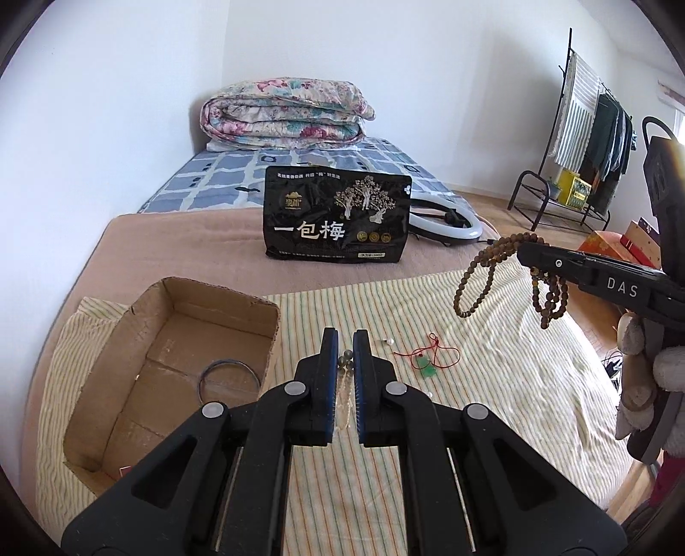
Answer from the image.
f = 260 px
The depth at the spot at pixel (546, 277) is 15.5 cm.
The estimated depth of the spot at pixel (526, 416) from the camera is 24.1 cm.
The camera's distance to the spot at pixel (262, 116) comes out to 92.0 cm.
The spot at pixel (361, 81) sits 127.6 cm from the camera.
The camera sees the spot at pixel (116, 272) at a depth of 33.5 cm.
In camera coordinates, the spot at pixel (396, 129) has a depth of 150.7 cm.
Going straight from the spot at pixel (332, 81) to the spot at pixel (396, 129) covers 71.7 cm.
